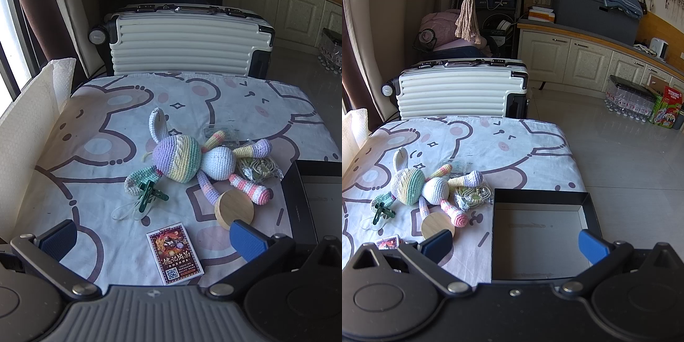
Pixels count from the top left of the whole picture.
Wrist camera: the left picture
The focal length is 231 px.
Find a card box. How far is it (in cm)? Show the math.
Location: (174, 253)
Edge pixels: (155, 260), (193, 247)
Size in pixels = √((193 − 155)² + (260 − 247)²) = 40 px
True size ≈ 6.0 cm
Distance from the camera = focal length × true size ÷ size in pixels = 231 × 6.0 ÷ 40 = 34.6 cm
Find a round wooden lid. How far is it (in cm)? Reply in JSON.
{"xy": [235, 210], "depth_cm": 35.5}
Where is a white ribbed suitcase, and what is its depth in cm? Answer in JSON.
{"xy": [185, 40], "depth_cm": 69.2}
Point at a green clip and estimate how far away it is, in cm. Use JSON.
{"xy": [152, 194], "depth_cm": 39.5}
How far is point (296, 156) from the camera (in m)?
0.425
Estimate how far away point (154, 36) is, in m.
0.688
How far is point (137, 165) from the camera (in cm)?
44.7
